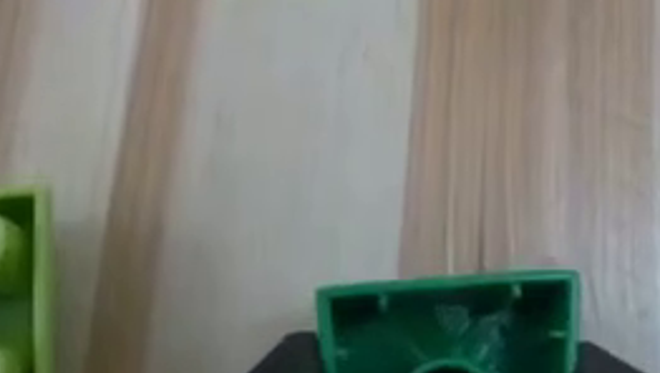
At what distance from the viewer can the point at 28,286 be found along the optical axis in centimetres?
10.7

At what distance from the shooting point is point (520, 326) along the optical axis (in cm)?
10.1

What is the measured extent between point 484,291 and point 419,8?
0.053 meters

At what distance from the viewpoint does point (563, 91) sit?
127mm

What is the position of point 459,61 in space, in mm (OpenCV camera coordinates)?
(20, -19, 129)

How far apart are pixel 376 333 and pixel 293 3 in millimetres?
57

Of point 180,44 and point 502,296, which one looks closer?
point 502,296

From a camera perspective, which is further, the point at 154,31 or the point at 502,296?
the point at 154,31

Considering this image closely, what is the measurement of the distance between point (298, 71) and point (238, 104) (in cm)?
1.1

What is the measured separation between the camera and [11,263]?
10.3 cm

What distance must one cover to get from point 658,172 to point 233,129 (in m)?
0.065

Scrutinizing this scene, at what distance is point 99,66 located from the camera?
5.10 inches

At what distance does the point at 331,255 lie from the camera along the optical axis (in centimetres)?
12.2

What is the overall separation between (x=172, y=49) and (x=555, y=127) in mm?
60

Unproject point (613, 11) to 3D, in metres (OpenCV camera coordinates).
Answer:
(0.045, -0.028, 0.130)

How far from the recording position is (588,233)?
0.399 feet

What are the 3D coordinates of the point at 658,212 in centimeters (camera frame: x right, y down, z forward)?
(5.0, 0.4, 12.2)

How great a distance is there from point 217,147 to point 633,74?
66 millimetres

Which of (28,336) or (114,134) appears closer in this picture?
(28,336)

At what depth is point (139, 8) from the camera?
13.2 cm

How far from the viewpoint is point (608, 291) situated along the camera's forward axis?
4.70 inches
